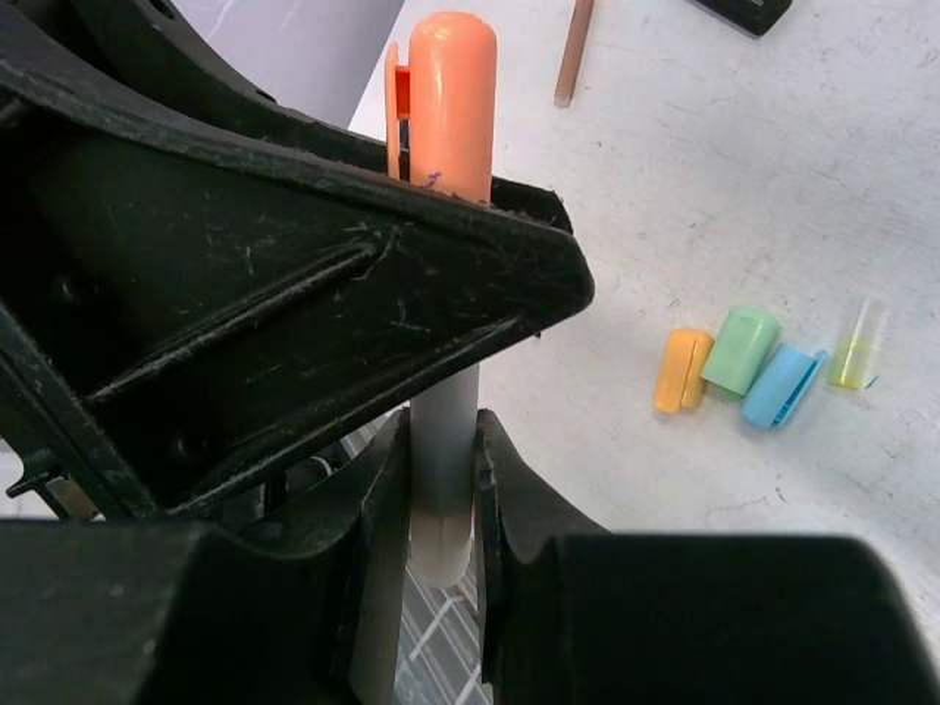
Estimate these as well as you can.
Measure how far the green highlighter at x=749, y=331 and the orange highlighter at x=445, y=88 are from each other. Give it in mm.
228
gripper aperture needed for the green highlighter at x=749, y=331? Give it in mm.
23
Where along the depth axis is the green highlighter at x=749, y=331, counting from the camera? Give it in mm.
270
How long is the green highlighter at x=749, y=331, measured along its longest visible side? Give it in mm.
40
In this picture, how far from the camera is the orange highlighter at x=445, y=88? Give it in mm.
89
